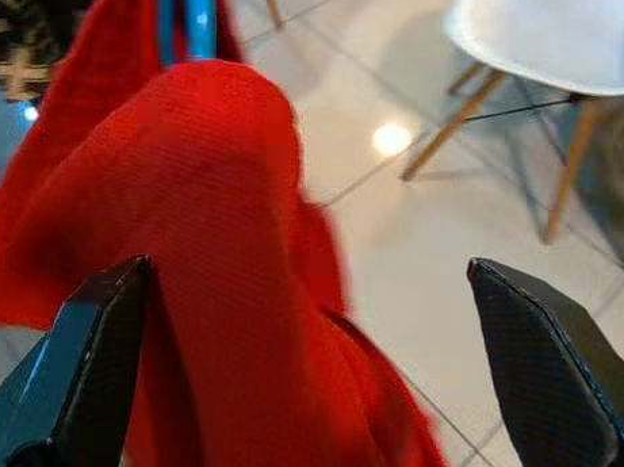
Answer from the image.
How much farther off is the surface at (x=232, y=432) than the surface at (x=103, y=443)?
A. 26 mm B. 14 mm
A. 26 mm
Distance of the surface at (x=79, y=316) from camera < 100 mm?
A. No B. Yes
B. Yes
What's the distance from my viewpoint to the surface at (x=100, y=389)?
A. 78 mm B. 31 mm C. 49 mm
A. 78 mm
how far between the surface at (x=238, y=142) and the surface at (x=79, y=316)
A. 56 mm B. 39 mm
B. 39 mm
For my depth test, please say which of the surface at (x=90, y=404) and the surface at (x=238, y=142) is the farther object.
A. the surface at (x=238, y=142) B. the surface at (x=90, y=404)
A. the surface at (x=238, y=142)
How far away does the surface at (x=590, y=399) sit from the point where this was shot?
A. 129 mm B. 76 mm
B. 76 mm
